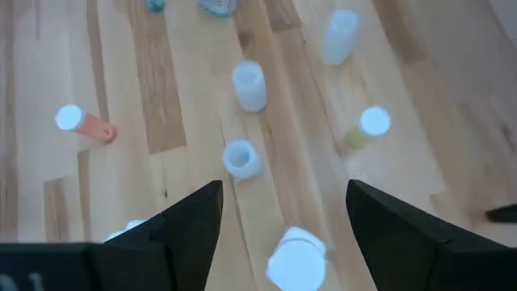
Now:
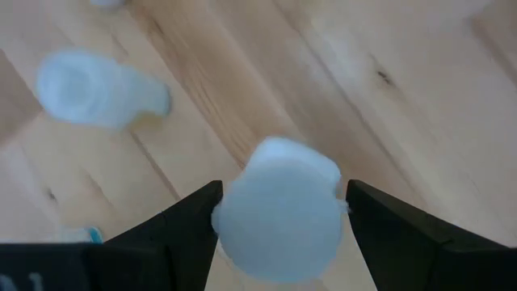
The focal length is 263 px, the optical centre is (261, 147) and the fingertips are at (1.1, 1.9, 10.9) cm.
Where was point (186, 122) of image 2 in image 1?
[265, 186]
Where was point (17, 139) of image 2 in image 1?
[163, 154]
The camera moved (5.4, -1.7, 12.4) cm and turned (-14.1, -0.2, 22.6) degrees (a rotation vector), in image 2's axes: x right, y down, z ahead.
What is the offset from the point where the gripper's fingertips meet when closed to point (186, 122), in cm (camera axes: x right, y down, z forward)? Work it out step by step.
Same point in image 1: (265, 186)
Lens distortion: small
Corrected for the turn = (265, 186) rotated by (14.1, 0.2, -22.6) degrees = (268, 118)
Shift in x = 268 - 186 = 82 px
Pixels from centre = 268 - 261 = 7 px
Depth = (focal length × move right - pixels from centre × move ahead) / shift = (263 × 5.4 - 7 × 12.4) / 82 = (1420.2 - 86.8) / 82 = 1333.4 / 82 = 16.3 cm
Right of the camera = (x - centre x) × depth / focal length = (186 - 261) × 16.3 / 263 = -4.6 cm
Down from the camera = (y - centre y) × depth / focal length = (122 - 147) × 16.3 / 263 = -1.5 cm
Offset = (right, down, depth) - fingertips = (-4.6, -1.5, 16.3) - (1.1, 1.9, 10.9) = (-5.7, -3.4, 5.4) cm
Would the fingertips close on that exact spot? no
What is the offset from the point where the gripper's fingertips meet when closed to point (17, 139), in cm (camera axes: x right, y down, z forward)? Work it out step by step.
Same point in image 1: (163, 154)
Lens distortion: small
Corrected for the turn = (163, 154) rotated by (14.1, 0.2, -22.6) degrees = (161, 128)
Shift in x = 161 - 17 = 144 px
Pixels from centre = 161 - 261 = -100 px
Depth = (focal length × move right - pixels from centre × move ahead) / shift = (263 × 5.4 - (-100) × 12.4) / 144 = (1420.2 - (-1240)) / 144 = 2660.2 / 144 = 18.5 cm
Right of the camera ≈ -17.5 cm
Down from the camera ≈ -0.6 cm
Offset = (right, down, depth) - fingertips = (-17.5, -0.6, 18.5) - (1.1, 1.9, 10.9) = (-18.6, -2.5, 7.6) cm
Would the fingertips close on that exact spot? no
